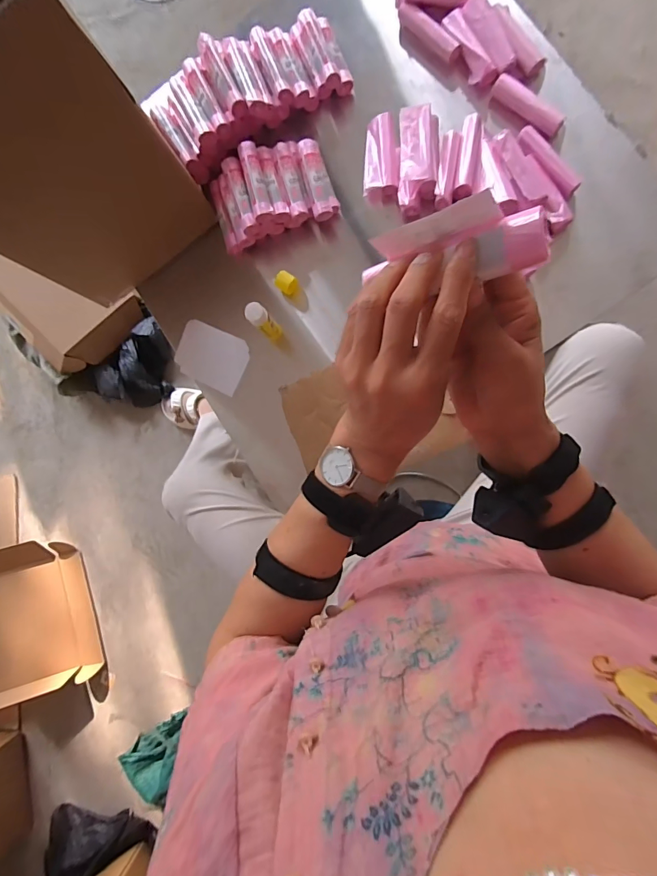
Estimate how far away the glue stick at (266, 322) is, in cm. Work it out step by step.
Edges: (246, 305), (282, 338)
True span: about 8.0 cm
Apparent span = sqrt((282 - 246)^2 + (338 - 305)^2) = 49 px
Focal length: about 410 px
Distance = focal length * true span / apparent span = 410 * 8.0 / 49 = 66.9 cm
